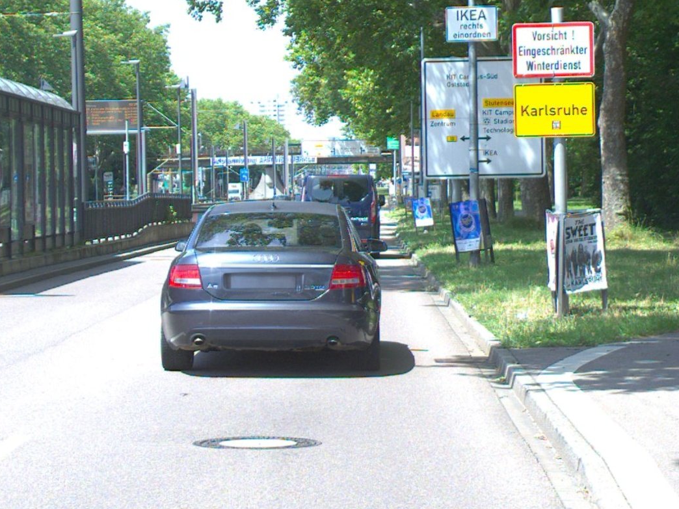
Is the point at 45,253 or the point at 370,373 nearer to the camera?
the point at 370,373

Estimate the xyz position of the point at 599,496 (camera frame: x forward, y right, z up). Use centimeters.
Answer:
(1145, 133, -124)

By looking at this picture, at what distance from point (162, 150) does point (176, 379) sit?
4544 cm

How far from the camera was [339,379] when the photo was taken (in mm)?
17802

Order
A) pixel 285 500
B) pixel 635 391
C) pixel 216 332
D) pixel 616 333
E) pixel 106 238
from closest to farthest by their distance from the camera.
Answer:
pixel 285 500 → pixel 635 391 → pixel 216 332 → pixel 616 333 → pixel 106 238

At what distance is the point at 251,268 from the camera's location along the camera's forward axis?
17.5 m

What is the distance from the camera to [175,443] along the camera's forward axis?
13.6 metres

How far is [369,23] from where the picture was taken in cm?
7195

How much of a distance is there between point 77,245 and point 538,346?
2415 cm

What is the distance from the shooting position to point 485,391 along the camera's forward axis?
17.0 m

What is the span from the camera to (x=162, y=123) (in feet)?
209

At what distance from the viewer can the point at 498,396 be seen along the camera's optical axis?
16.7 meters

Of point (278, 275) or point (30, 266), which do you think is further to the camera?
point (30, 266)

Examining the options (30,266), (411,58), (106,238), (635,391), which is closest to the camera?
(635,391)

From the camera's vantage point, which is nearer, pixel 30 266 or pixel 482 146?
pixel 30 266

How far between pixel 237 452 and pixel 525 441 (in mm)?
1898

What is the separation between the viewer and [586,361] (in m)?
18.4

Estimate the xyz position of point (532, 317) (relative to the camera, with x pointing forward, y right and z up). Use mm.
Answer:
(24766, 2143, -695)

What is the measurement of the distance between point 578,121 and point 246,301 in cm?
847

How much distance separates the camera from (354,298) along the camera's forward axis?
57.5 ft

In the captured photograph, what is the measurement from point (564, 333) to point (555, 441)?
780 cm

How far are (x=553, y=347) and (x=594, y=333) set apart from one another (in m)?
1.36

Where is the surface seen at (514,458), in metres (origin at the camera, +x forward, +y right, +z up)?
(13.03, 1.02, -1.18)
